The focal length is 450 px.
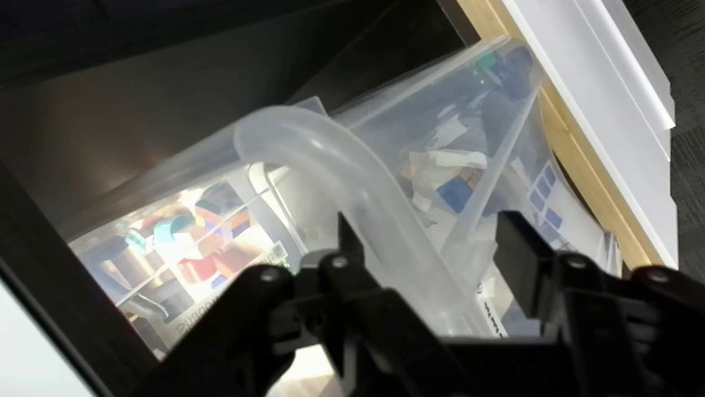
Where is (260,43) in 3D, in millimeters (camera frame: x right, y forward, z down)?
(-56, 274, -94)

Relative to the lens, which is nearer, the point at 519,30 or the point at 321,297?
the point at 321,297

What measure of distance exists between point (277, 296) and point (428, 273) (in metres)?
0.05

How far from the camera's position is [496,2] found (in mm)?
411

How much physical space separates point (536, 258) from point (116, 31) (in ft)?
0.60

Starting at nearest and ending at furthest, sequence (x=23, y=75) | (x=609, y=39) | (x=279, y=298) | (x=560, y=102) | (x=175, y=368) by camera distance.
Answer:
(x=175, y=368)
(x=279, y=298)
(x=23, y=75)
(x=560, y=102)
(x=609, y=39)

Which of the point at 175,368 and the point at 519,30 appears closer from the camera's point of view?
the point at 175,368

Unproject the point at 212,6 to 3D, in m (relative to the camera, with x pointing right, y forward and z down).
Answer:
(-0.071, 0.229, -0.098)

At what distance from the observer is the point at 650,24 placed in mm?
1087

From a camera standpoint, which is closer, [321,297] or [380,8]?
[321,297]

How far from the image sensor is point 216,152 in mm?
158

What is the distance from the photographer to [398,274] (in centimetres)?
14.0

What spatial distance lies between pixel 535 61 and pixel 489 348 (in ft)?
1.05

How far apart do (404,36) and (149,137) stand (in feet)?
0.80

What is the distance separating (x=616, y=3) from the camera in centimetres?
90.8

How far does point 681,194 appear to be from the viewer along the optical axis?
47.95 inches

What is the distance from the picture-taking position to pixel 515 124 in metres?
0.29

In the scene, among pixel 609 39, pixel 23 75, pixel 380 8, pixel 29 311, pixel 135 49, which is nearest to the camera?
pixel 29 311

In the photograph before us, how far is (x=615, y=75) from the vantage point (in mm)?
651

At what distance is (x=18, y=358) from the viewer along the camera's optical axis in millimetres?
126

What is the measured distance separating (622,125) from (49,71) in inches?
23.45

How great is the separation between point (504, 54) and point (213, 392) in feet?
1.04

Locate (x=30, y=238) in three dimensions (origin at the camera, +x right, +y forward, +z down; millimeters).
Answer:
(-94, 132, 12)
